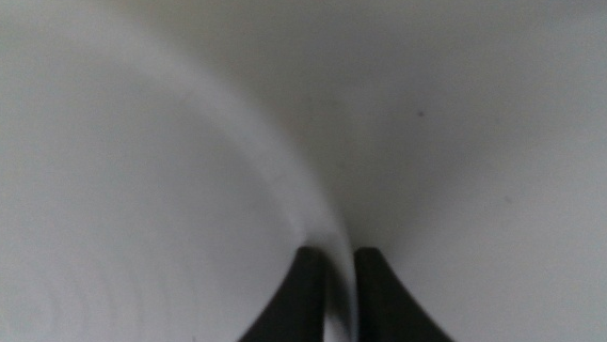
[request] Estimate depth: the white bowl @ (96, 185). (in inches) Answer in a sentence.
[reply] The camera sees the white bowl @ (96, 185) at a depth of 5 in.
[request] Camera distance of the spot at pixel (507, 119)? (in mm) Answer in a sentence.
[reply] The estimated depth of the spot at pixel (507, 119) from the camera is 115 mm.
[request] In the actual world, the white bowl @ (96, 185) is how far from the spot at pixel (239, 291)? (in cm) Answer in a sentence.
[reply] The white bowl @ (96, 185) and the spot at pixel (239, 291) are 4 cm apart.
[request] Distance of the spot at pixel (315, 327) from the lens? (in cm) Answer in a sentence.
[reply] The estimated depth of the spot at pixel (315, 327) from the camera is 10 cm.
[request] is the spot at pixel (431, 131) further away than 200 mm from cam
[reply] no
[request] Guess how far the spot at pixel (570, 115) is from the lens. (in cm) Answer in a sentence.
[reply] The spot at pixel (570, 115) lies at roughly 11 cm from the camera.
